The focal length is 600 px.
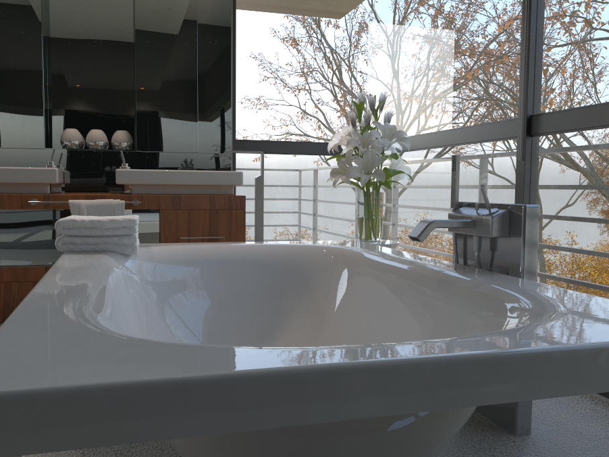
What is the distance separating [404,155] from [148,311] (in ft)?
13.2

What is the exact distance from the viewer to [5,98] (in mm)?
3614

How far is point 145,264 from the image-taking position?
7.86 ft

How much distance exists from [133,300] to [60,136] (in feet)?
7.11

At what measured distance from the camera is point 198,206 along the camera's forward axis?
140 inches

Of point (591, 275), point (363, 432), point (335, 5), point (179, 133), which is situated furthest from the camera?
point (591, 275)

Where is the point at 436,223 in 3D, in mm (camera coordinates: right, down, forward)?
(418, -17, 1898)

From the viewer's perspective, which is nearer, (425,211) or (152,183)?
(152,183)

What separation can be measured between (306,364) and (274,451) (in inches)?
13.5

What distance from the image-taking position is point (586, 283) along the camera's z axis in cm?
482

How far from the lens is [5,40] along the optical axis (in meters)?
3.59

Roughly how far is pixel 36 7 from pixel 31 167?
0.96 metres

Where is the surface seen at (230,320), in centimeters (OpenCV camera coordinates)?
(-31, 39, 253)

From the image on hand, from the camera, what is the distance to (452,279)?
1803 millimetres

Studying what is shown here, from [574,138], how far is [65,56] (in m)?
3.29

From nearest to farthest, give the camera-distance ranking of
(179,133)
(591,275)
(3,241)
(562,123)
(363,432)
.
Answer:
(363,432), (562,123), (3,241), (179,133), (591,275)

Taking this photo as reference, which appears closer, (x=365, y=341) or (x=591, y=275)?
(x=365, y=341)

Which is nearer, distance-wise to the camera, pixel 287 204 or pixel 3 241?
pixel 3 241

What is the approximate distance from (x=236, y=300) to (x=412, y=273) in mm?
874

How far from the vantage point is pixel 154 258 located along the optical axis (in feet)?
8.04

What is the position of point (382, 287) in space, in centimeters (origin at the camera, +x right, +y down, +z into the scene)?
(28, 21, 217)

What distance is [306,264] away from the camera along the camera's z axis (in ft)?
8.57

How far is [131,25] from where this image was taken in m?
4.02
